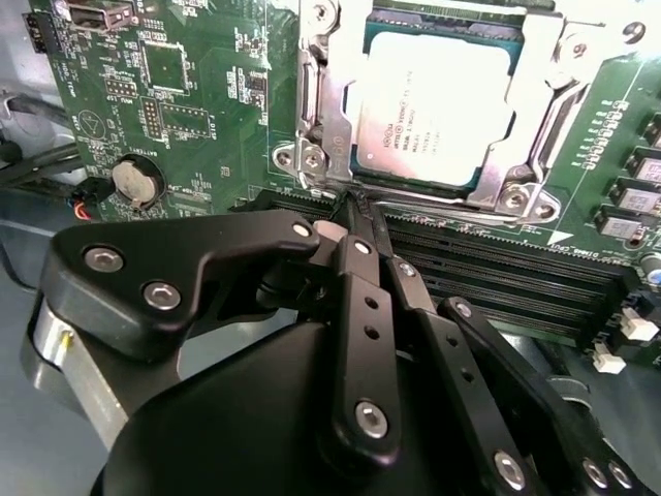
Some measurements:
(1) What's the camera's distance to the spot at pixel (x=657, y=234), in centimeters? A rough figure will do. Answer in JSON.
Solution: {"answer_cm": 14}
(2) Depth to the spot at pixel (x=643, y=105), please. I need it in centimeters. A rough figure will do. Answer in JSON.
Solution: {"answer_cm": 12}
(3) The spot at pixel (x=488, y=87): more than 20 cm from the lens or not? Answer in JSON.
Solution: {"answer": false}
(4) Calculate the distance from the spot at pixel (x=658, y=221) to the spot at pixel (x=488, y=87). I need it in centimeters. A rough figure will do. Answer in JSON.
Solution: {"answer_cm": 8}
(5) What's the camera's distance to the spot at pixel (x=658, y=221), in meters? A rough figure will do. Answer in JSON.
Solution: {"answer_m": 0.13}
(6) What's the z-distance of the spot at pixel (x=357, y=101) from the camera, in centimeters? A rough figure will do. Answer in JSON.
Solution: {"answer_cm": 13}
